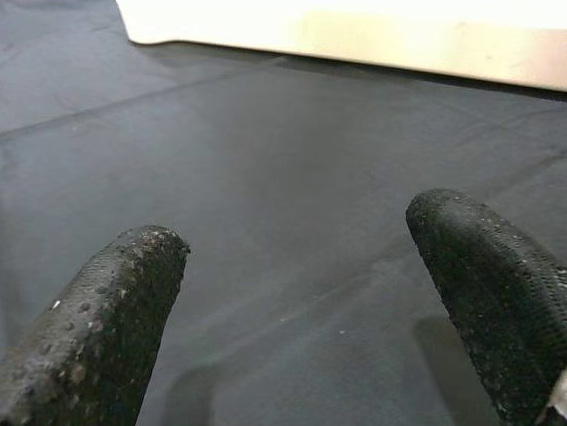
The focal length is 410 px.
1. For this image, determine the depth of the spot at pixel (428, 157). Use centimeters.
22.0 centimeters
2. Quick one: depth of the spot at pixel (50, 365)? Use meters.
0.056 meters
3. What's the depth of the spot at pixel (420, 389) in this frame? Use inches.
5.0 inches
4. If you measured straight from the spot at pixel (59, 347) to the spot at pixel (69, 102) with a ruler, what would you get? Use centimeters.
28.1 centimeters
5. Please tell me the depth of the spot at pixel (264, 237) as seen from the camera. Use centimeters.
18.1 centimeters
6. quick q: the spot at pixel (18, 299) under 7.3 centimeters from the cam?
No
